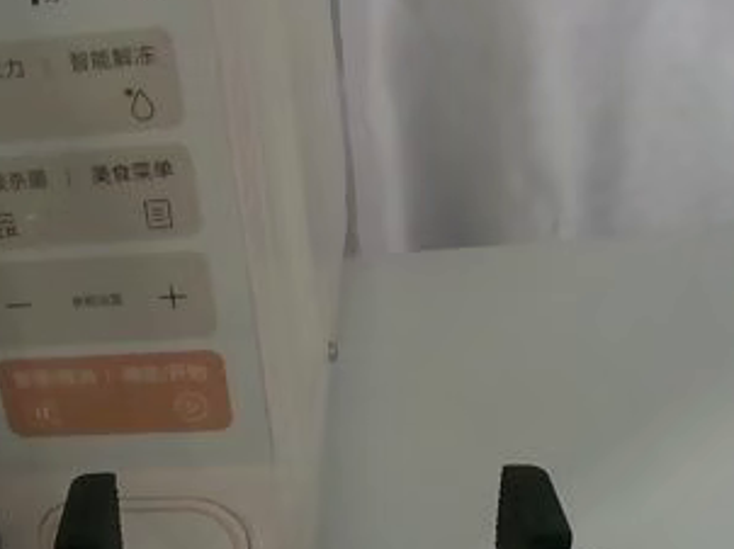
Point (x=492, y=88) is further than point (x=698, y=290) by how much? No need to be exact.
96 millimetres
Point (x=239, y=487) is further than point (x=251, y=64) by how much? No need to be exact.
37 millimetres
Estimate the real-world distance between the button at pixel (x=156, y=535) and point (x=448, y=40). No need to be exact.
361 millimetres
